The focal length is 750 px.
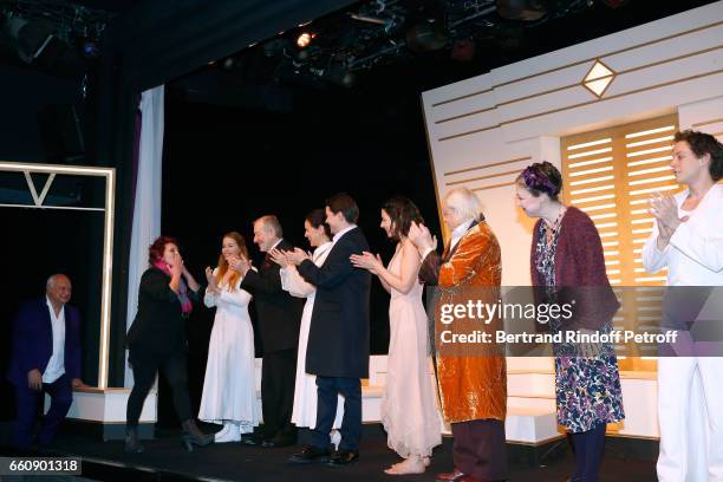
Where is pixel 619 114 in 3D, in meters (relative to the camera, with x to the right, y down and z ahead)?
(1.98, -0.98, 5.79)

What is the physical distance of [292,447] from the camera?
522 centimetres

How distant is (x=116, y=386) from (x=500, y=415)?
399 centimetres

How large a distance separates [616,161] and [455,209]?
310 centimetres

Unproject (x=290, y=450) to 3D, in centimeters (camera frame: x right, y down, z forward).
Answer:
(-48, 140, 502)

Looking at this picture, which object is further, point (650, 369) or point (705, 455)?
point (650, 369)

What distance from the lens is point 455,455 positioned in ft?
11.2

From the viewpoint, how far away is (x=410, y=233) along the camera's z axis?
385 centimetres

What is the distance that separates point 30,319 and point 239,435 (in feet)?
6.11

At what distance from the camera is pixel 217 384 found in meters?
5.33

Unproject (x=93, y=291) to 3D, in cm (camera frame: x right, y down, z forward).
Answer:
(-232, 43, 652)

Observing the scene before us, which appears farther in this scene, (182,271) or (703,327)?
(182,271)

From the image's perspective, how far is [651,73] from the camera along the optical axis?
5.56m

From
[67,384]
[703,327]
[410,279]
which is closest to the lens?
[703,327]

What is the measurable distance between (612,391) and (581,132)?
3722 millimetres

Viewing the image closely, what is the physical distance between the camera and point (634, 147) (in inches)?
234

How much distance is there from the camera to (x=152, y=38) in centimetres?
620

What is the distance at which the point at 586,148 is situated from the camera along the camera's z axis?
248 inches

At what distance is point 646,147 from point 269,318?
10.5 ft

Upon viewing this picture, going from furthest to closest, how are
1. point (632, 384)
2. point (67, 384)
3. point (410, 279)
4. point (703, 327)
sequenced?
1. point (67, 384)
2. point (632, 384)
3. point (410, 279)
4. point (703, 327)

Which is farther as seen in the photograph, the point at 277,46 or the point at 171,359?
the point at 277,46

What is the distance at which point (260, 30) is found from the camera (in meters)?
5.20

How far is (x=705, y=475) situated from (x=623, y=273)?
3.20 meters
